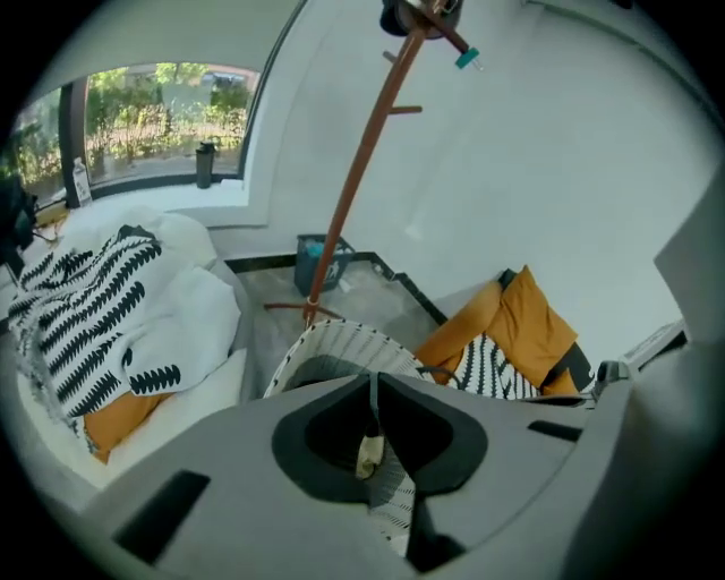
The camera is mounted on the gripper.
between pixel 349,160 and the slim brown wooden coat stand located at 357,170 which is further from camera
pixel 349,160
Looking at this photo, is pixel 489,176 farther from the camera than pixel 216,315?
yep
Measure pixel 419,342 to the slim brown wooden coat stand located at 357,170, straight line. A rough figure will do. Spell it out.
ninety-eight centimetres
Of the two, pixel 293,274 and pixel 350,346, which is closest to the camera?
pixel 350,346
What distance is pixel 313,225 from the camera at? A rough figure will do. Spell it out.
eighty-seven centimetres
